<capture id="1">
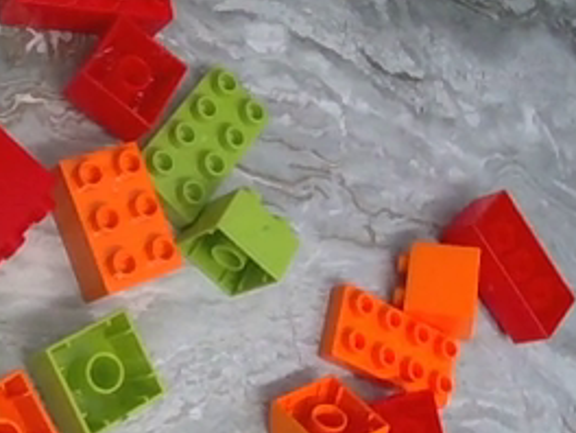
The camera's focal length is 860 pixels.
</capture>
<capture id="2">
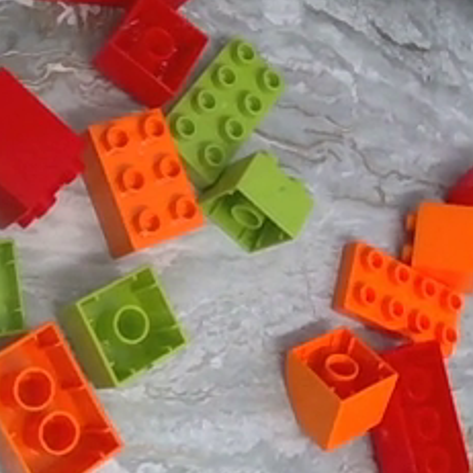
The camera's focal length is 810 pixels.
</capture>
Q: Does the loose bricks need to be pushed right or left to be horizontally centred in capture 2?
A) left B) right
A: B) right
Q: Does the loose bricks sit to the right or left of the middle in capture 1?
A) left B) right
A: A) left
